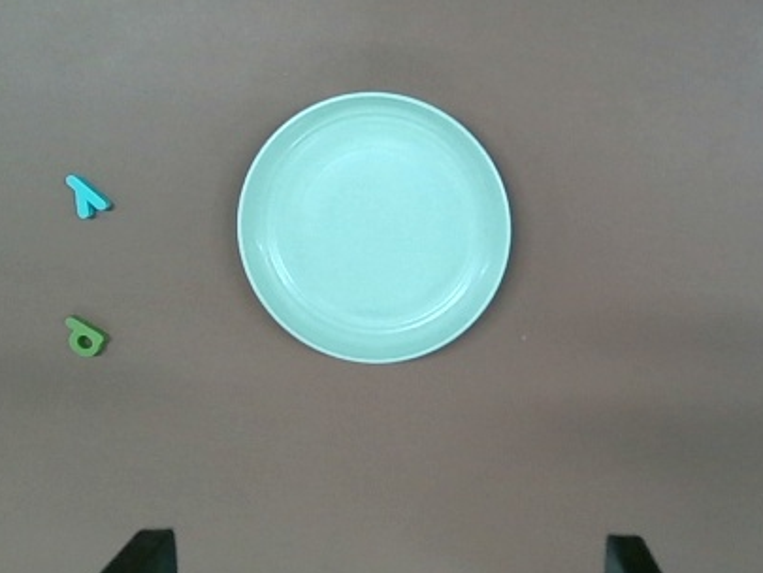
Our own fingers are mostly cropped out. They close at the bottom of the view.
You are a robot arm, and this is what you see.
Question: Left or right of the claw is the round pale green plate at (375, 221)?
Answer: left

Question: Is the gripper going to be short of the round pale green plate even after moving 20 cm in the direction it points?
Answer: yep

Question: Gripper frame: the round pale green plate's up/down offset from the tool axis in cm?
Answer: 6.3 cm up

